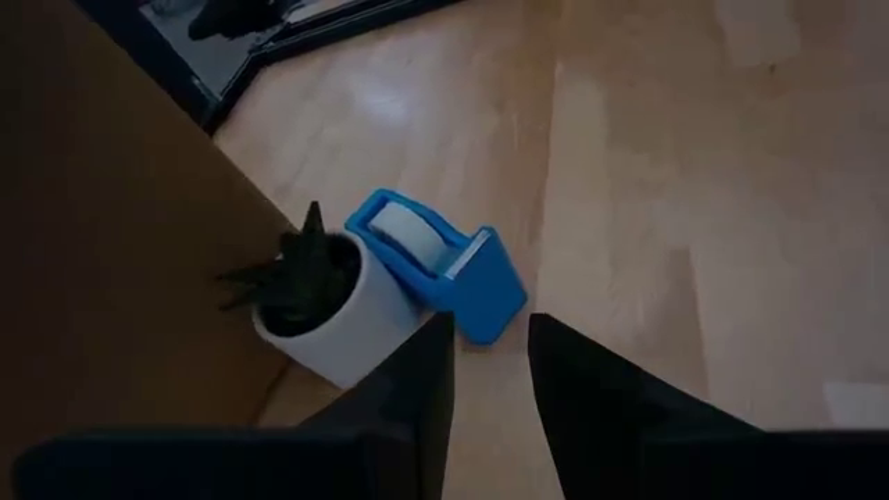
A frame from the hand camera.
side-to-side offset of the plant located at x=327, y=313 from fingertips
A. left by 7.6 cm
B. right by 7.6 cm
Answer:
A
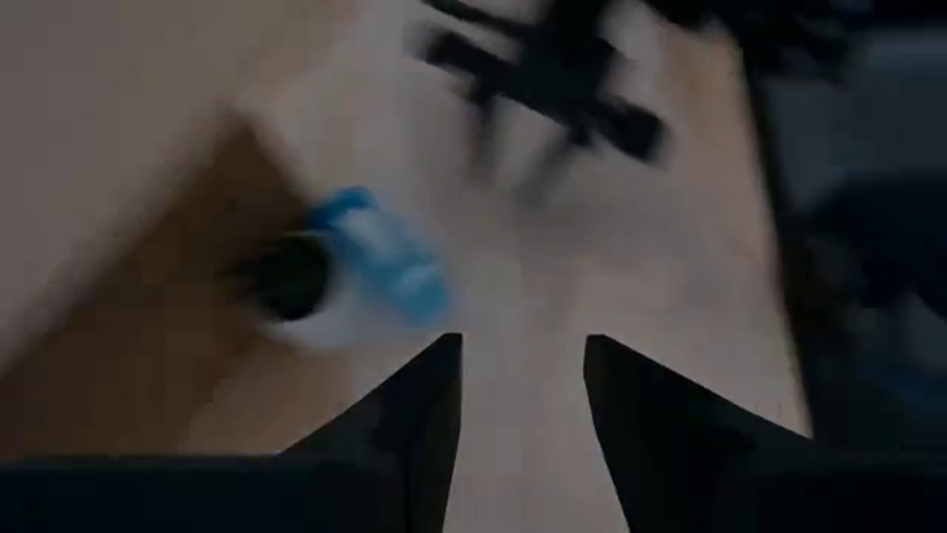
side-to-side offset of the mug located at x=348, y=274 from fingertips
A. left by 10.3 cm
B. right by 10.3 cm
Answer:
A
